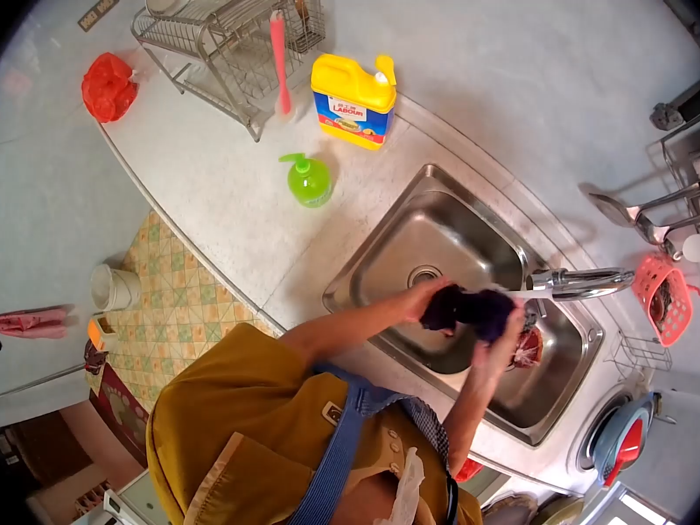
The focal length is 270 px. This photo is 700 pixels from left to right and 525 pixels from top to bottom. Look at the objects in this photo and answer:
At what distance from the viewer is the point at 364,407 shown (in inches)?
10.03

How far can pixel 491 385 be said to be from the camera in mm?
335

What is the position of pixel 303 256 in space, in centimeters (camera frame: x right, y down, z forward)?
(-9.4, -1.2, 54.7)

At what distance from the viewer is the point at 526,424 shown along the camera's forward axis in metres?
0.573

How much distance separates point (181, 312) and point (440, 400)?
1.480m

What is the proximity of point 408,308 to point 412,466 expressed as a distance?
1.079 ft

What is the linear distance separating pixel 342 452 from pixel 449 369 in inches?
21.04

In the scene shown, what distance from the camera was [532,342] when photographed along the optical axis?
68.5 cm

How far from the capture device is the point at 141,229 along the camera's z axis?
1.435m

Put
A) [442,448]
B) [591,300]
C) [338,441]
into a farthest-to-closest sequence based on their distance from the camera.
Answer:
[591,300] > [442,448] > [338,441]

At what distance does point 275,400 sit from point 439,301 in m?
0.407

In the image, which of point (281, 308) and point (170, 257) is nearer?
point (281, 308)

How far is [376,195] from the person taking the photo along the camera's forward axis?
55.0 cm

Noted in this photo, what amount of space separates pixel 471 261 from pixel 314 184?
507 millimetres

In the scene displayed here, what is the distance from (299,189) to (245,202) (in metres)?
0.153

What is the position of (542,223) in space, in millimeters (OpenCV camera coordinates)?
(460, -93, 519)

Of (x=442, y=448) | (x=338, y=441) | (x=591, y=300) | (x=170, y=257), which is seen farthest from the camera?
(x=170, y=257)

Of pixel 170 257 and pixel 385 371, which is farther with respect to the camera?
pixel 170 257

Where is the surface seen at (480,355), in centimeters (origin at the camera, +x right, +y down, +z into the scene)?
(20.1, 14.5, 36.4)

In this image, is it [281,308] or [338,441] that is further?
[281,308]

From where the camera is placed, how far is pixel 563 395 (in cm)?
52.6

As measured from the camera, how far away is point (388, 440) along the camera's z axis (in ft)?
0.739

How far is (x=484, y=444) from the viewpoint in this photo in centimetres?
49.3
